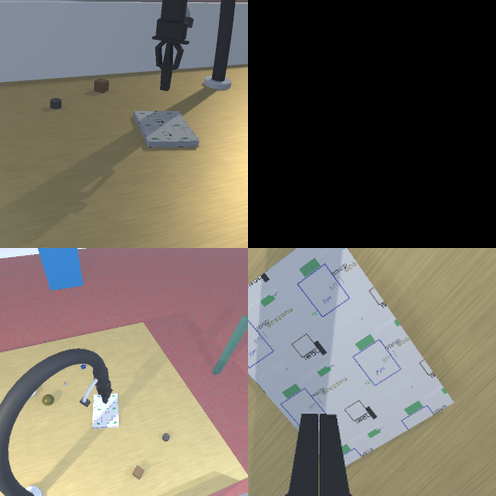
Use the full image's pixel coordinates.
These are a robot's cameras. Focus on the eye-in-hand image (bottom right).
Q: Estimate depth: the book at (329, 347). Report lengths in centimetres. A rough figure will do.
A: About 24 centimetres.
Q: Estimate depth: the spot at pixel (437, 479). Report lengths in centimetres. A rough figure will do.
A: About 34 centimetres.
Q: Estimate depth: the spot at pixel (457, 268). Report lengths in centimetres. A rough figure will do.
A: About 24 centimetres.
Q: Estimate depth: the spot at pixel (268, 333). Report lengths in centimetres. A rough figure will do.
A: About 22 centimetres.
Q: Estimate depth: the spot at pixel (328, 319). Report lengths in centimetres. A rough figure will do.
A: About 23 centimetres.
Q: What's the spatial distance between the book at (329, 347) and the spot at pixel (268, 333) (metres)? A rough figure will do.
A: About 0.05 metres.
